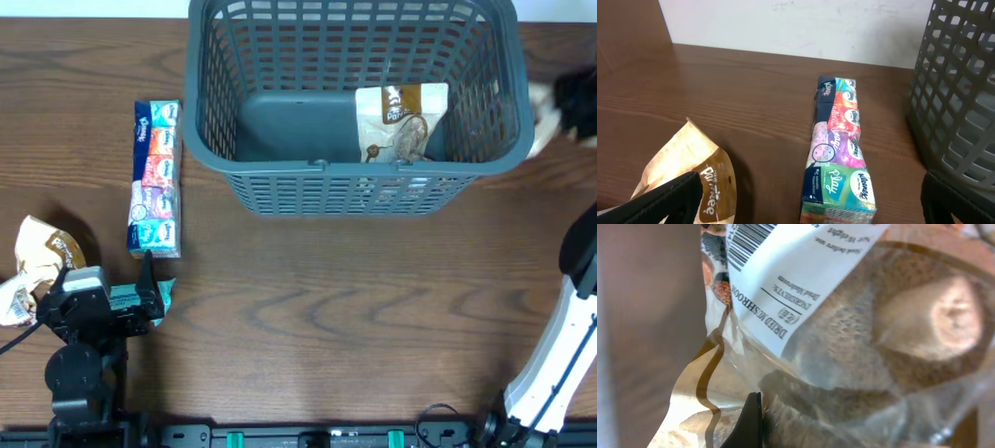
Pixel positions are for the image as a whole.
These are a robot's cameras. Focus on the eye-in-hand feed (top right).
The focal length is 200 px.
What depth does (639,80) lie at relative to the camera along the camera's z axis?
478 millimetres

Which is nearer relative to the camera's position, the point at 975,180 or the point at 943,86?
the point at 975,180

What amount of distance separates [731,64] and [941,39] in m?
0.477

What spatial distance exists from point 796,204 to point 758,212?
0.046m

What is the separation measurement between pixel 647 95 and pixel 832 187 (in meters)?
0.438

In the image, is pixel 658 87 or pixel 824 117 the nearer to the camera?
pixel 824 117

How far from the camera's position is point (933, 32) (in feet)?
0.994

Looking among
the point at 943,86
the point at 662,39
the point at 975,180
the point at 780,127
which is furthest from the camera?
the point at 662,39

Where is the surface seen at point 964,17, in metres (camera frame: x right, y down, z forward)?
(0.188, -0.107, 0.225)

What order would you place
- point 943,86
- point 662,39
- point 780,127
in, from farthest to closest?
point 662,39 → point 780,127 → point 943,86

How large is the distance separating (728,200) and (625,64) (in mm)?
559

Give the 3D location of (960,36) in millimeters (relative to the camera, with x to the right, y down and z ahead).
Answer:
(185, -87, 227)

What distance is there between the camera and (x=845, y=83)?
1.205 ft

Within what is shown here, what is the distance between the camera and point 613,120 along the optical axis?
0.362m

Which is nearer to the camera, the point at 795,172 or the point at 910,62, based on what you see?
the point at 795,172

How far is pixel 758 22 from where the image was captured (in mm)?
584

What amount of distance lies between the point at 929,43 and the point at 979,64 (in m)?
0.120

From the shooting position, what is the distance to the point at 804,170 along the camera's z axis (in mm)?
291

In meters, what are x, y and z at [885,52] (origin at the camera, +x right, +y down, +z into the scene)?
(0.248, -0.169, 0.567)

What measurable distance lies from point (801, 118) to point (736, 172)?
15.6 centimetres

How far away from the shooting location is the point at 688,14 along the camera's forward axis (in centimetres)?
61.0

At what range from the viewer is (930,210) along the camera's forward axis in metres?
0.085

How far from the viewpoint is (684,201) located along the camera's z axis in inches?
3.25
